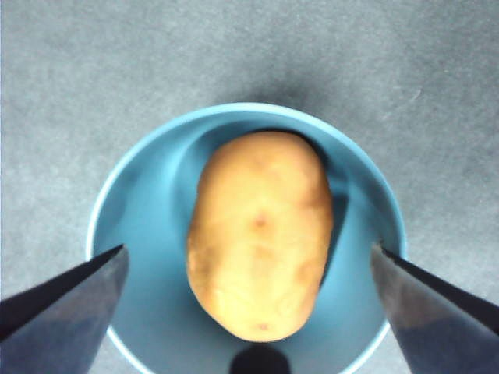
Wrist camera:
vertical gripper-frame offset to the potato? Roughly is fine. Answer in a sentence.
Measured in the wrist cam image, the potato's vertical distance from the end effector's aim line is 1 centimetre up.
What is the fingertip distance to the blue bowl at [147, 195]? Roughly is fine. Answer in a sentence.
The blue bowl lies roughly 6 centimetres from the fingertips.
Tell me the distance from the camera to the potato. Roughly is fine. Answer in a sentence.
The potato lies at roughly 13 centimetres from the camera.
